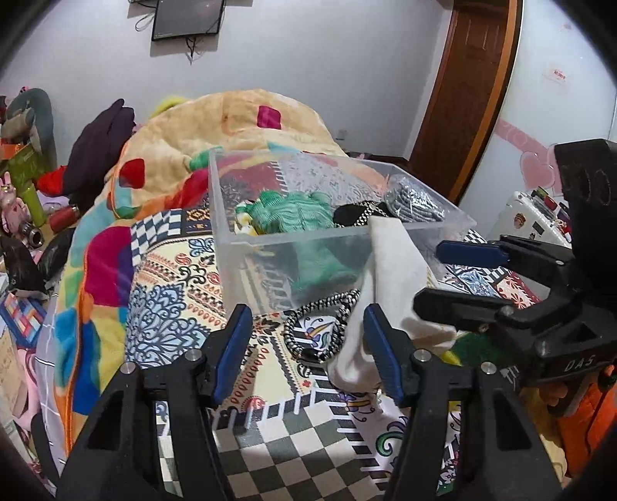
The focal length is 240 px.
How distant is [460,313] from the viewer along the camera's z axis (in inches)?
3.57

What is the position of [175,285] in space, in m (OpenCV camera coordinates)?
(-0.110, 0.030, 0.171)

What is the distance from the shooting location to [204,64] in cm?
99.7

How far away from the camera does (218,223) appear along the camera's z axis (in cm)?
11.8

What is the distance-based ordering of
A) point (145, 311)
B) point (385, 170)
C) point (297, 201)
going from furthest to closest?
point (385, 170)
point (297, 201)
point (145, 311)

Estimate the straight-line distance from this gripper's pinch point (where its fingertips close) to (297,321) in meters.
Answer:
0.046

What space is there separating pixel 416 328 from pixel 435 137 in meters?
2.313

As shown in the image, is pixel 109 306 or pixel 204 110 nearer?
pixel 109 306

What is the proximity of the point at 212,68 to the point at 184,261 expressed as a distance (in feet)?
4.838

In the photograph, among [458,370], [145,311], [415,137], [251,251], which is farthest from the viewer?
[415,137]

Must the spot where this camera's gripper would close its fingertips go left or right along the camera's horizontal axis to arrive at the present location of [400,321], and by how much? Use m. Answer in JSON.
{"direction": "right", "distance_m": 0.051}

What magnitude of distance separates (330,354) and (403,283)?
59mm

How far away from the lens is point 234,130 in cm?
62.3

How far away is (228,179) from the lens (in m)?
0.244

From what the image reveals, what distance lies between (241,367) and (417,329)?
10.9 centimetres

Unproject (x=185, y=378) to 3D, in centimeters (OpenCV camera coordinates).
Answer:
(-4.0, 4.2, 6.1)

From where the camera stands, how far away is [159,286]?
0.540ft

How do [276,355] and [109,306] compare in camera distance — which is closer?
[276,355]

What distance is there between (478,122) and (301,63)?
1.453 metres

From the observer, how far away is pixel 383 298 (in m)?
0.125

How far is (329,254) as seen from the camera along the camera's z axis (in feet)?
0.481

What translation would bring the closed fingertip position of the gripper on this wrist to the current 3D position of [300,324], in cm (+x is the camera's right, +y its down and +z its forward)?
(-0.6, 2.2, 3.9)

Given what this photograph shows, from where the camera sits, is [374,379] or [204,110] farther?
[204,110]

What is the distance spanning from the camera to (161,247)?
0.665ft

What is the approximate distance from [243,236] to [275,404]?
10.0 centimetres

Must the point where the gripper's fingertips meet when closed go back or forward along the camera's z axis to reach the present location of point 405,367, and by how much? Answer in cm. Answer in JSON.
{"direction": "back", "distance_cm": 6.0}

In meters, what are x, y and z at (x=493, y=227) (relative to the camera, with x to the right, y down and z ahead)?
(0.716, -0.082, 0.712)
